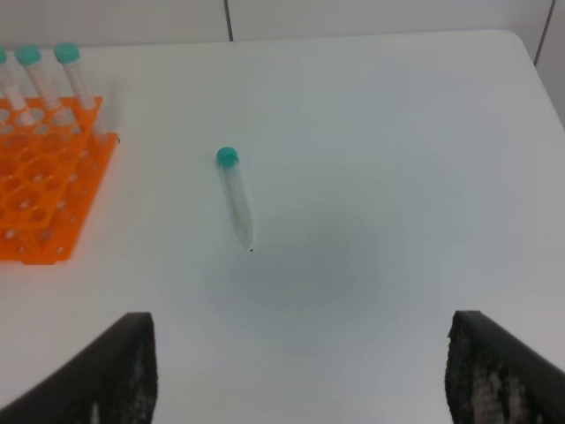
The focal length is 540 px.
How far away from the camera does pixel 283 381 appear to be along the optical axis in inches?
15.65

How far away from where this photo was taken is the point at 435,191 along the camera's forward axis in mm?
517

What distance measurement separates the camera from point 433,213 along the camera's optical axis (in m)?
0.50

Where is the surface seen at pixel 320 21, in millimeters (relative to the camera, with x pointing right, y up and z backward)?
(47, 243, -688)

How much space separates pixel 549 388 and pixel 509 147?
51.3 cm

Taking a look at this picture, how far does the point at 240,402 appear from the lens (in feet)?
1.28

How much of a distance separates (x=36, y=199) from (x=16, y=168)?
4.1 cm

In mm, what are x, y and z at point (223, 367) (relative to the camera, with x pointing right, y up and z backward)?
(-45, -116, -407)

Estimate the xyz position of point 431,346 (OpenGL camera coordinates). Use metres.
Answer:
(0.112, -0.102, -0.411)

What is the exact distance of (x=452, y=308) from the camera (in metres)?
0.43

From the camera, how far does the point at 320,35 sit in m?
0.70

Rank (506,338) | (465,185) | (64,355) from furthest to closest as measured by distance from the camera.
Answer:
(465,185)
(64,355)
(506,338)

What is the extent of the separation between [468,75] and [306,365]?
1.351ft

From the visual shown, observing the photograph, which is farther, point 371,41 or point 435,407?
point 371,41

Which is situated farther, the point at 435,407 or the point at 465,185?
the point at 465,185

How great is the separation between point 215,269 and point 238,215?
6.5cm

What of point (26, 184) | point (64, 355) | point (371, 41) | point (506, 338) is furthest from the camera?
point (371, 41)

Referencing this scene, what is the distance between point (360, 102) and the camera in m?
0.61

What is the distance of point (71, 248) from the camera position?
0.48 meters

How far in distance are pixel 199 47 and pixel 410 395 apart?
50.7 centimetres

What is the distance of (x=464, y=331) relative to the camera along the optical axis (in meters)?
0.11

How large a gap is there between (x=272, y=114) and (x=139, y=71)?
0.19 metres

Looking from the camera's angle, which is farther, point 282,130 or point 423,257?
point 282,130
